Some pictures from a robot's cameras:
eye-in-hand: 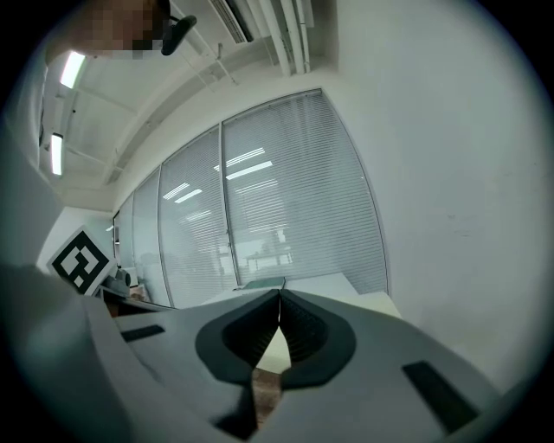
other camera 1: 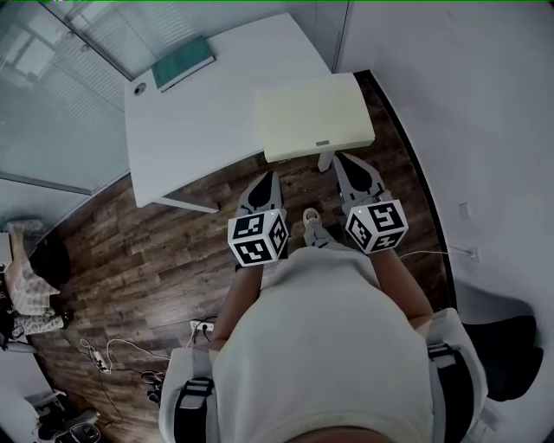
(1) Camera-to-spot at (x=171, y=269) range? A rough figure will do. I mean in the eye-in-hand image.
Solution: Around 1234 mm.
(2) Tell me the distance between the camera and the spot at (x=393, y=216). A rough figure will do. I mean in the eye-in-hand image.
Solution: 676 mm from the camera.
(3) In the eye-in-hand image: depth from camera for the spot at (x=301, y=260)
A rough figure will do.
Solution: It's roughly 852 mm from the lens.
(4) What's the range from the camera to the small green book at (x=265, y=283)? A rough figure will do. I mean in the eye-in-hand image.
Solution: Roughly 797 mm from the viewpoint.
